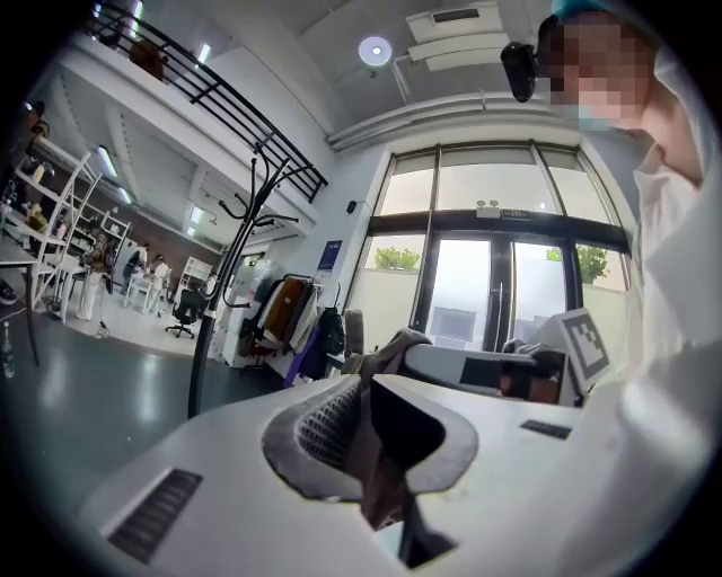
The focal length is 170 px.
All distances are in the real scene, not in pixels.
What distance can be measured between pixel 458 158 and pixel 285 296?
339.9 centimetres

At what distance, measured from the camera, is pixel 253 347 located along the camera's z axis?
1866 millimetres

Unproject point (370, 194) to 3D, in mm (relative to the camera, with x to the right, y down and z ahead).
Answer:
(79, -1453, 2389)

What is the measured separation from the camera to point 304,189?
8.942ft

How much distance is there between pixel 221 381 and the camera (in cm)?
153.7

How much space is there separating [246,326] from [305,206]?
2.011m

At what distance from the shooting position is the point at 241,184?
1708 millimetres

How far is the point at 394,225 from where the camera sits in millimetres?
2219

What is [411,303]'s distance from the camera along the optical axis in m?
1.834

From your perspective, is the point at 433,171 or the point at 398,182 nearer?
the point at 433,171

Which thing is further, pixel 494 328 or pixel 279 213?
pixel 279 213

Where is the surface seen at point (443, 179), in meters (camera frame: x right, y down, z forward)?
(1.217, -1.713, 2.239)

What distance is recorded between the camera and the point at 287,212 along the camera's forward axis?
7.683ft

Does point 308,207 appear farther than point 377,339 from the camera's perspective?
Yes

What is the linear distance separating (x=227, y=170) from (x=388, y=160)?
2649 millimetres

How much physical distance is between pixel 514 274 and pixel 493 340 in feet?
2.297

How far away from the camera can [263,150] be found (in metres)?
1.948
